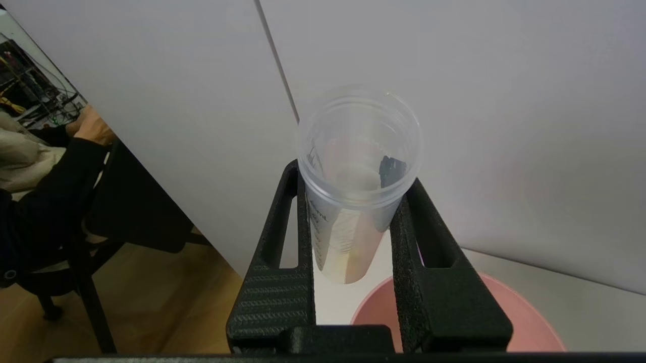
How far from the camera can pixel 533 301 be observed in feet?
0.983

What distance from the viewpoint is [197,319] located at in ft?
3.873

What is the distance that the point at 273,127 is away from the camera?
33.6 cm

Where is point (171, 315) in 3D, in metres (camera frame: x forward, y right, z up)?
(1.221, -0.560, -0.515)

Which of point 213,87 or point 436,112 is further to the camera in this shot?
point 213,87

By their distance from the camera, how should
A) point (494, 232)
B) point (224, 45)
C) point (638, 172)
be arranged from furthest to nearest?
1. point (494, 232)
2. point (224, 45)
3. point (638, 172)

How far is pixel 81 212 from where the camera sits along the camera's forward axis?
0.769 metres

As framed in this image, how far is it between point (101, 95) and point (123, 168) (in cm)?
39.5

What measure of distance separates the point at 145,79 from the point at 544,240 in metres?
0.441

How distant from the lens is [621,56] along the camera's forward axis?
166 mm

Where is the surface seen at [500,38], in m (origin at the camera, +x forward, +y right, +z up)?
(0.184, 0.103, 0.080)

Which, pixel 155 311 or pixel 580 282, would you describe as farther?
pixel 155 311

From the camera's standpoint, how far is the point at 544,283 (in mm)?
308

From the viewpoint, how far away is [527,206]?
269mm

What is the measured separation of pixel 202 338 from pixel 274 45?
1156mm

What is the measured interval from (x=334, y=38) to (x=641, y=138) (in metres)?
0.199

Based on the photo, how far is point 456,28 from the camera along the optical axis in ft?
0.626

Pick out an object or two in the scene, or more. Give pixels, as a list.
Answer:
- clear plastic cup (354, 202)
